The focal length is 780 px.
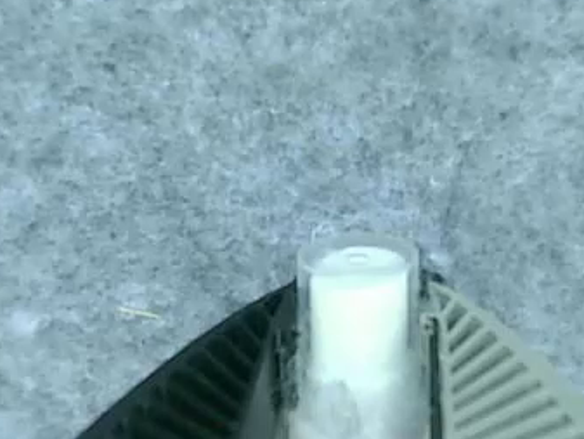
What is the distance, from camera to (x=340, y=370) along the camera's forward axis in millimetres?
118

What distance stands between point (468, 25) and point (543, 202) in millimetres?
41

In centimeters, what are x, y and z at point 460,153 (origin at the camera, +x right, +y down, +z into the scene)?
(3.6, -1.4, 16.5)

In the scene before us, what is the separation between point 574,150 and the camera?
16.2cm

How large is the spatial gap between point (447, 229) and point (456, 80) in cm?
3.1

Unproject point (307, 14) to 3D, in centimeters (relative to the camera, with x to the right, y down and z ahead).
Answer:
(0.3, -4.1, 15.6)

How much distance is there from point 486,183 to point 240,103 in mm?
55

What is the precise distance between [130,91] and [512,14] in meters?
0.079

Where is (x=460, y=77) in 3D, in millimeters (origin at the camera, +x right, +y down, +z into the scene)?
(35, -29, 159)

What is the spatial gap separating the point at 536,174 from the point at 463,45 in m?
0.032

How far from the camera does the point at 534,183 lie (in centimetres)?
16.6

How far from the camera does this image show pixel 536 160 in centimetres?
16.4

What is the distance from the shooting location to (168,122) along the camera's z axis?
0.163 meters

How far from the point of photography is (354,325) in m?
0.116

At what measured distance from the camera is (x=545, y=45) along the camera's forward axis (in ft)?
0.514

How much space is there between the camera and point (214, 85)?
161mm

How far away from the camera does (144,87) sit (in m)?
0.162

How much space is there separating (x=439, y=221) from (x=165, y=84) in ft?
0.210
